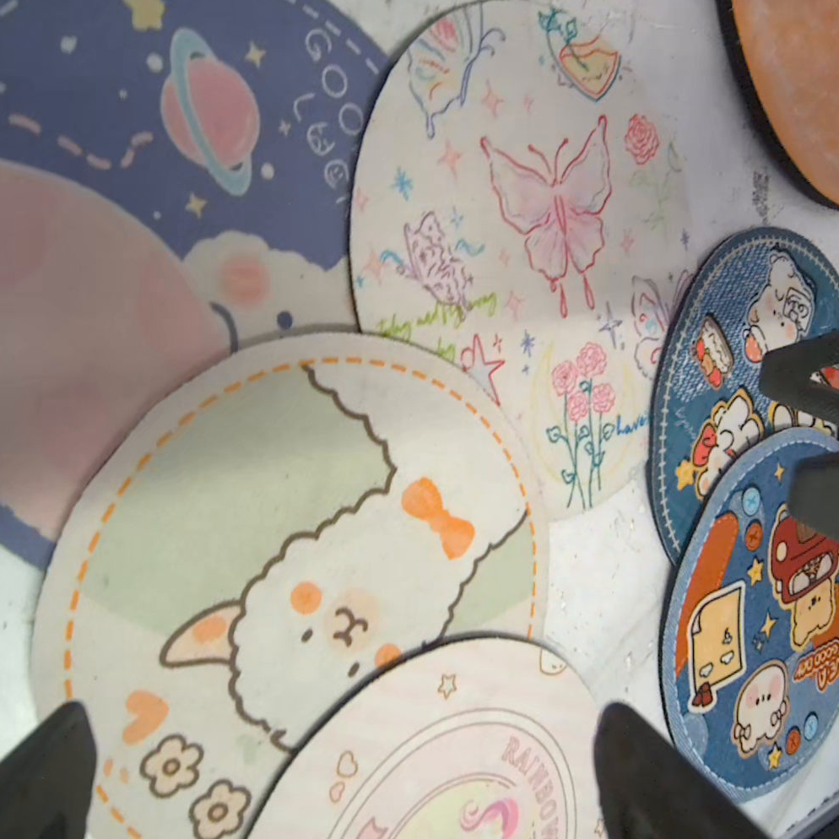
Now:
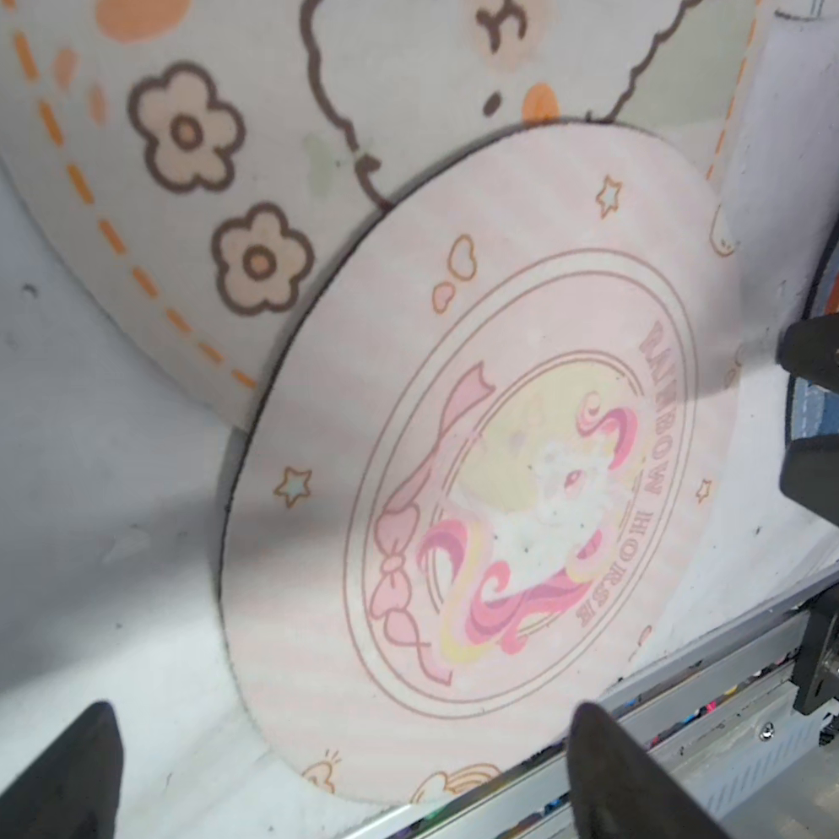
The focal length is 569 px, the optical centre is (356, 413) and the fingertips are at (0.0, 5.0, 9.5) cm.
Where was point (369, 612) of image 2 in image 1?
out of view
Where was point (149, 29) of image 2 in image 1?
[149, 731]
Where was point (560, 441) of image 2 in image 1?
out of view
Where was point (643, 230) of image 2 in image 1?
[481, 691]
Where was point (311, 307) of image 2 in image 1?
[252, 825]
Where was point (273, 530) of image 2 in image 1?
out of view
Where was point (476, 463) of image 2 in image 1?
out of view
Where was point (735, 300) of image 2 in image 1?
[580, 691]
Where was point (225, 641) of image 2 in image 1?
out of view
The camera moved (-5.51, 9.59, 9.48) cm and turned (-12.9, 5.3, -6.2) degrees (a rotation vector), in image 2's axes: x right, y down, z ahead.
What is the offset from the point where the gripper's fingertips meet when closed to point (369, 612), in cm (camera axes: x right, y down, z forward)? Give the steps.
In image 1: out of view, so can't triangulate
Estimated depth ≈ 14.0 cm
Right of the camera ≈ 0.3 cm
Down from the camera ≈ 4.6 cm
Offset = (right, down, depth) - fingertips = (0.3, 4.6, 14.0) - (0.0, 5.0, 9.5) = (0.3, -0.4, 4.5) cm
Would closing now pinch that exact spot? no
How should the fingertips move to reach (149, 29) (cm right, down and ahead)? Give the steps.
In image 1: (149, 731)
Lens distortion: small, but non-square pixels can throw off triangulation
Estimated depth ≈ 8.5 cm
Right of the camera ≈ -3.1 cm
Down from the camera ≈ -5.4 cm
Offset = (right, down, depth) - fingertips = (-3.1, -5.4, 8.5) - (0.0, 5.0, 9.5) = (-3.1, -10.4, -1.0) cm
Would closing now pinch that exact spot? no
